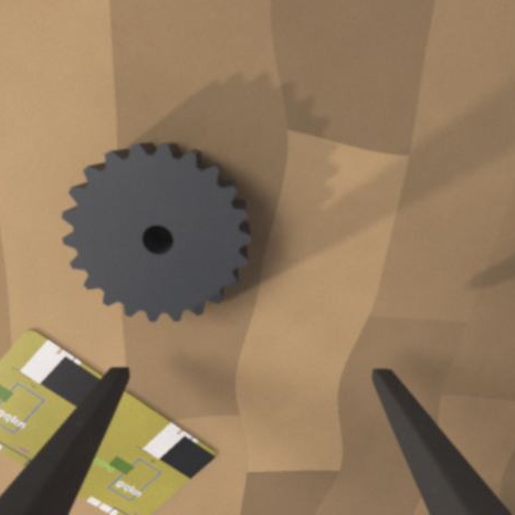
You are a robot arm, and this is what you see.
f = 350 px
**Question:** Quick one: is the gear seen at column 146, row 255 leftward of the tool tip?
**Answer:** Yes

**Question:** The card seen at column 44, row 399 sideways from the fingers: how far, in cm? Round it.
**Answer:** Left 8 cm

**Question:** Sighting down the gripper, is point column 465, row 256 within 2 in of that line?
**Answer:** No

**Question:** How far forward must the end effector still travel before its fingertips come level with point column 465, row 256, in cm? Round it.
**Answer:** Around 2 cm

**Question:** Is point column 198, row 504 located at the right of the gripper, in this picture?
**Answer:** No

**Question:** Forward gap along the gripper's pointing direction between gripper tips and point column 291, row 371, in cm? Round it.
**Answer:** Around 2 cm

